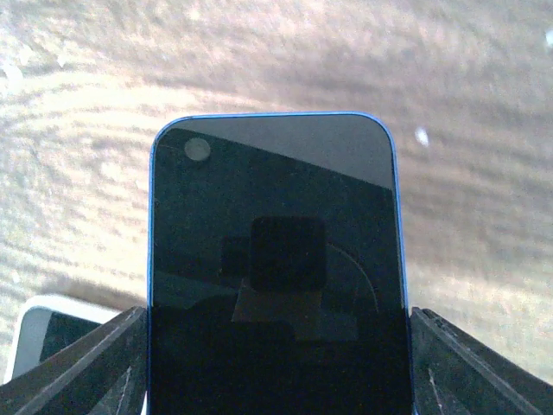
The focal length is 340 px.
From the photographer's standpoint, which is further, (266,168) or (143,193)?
(143,193)

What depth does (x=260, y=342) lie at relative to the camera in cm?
8.9

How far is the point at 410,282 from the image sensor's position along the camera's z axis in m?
0.151

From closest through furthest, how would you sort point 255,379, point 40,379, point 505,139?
point 40,379 → point 255,379 → point 505,139

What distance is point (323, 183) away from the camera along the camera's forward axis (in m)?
0.093

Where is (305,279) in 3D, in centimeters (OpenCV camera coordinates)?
(0.8, 1.9, 9.0)

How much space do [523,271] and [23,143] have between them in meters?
0.263

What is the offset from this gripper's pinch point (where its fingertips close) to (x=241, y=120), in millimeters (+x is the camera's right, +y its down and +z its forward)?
(-11, -59, 1)

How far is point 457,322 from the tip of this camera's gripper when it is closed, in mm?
96

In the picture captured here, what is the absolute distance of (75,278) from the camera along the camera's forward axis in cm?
18.2

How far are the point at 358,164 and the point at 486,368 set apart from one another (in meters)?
0.055

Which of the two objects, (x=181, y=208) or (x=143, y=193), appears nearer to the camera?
(x=181, y=208)

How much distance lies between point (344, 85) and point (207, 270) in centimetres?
11.3

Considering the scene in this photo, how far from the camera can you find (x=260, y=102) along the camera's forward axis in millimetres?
167

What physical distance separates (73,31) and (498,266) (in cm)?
24.9

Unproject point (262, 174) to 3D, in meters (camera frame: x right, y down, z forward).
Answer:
(-0.003, -0.009, 0.094)

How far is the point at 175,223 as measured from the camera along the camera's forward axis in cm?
9.4

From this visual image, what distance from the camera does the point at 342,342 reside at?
3.45 inches

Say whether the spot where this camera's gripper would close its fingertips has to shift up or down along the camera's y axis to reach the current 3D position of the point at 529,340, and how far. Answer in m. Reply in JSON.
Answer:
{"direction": "down", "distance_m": 0.022}

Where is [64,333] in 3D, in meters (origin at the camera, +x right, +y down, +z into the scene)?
(-0.106, 0.064, 0.169)

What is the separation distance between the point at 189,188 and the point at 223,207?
11mm

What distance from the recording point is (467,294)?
0.147 meters

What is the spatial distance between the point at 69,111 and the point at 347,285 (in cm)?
18.1

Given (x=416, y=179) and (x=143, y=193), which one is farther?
(x=143, y=193)

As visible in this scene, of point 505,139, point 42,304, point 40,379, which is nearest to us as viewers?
point 40,379

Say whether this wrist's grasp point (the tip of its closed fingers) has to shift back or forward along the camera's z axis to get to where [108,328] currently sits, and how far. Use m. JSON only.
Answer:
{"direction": "back", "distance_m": 0.018}

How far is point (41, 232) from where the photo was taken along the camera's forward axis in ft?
0.615
